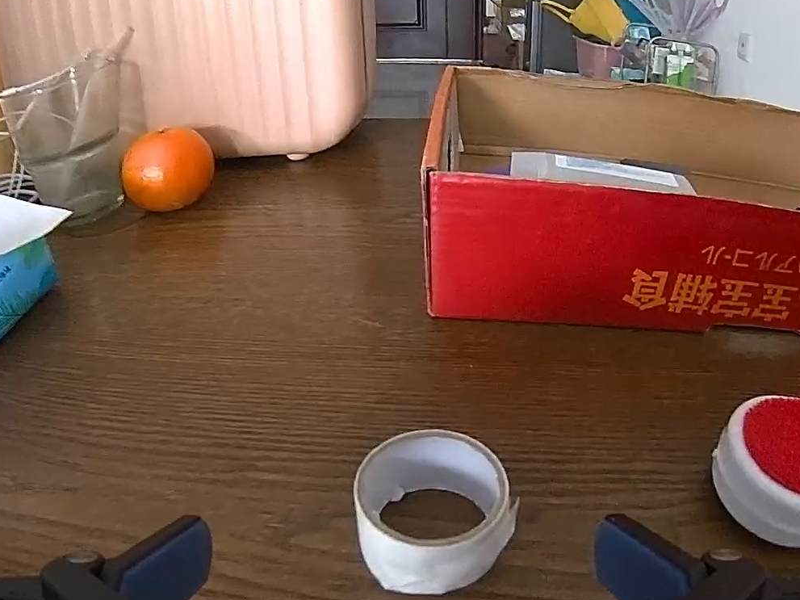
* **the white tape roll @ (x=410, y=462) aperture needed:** 4.5 cm.
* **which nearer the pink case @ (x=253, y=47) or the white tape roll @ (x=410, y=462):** The white tape roll.
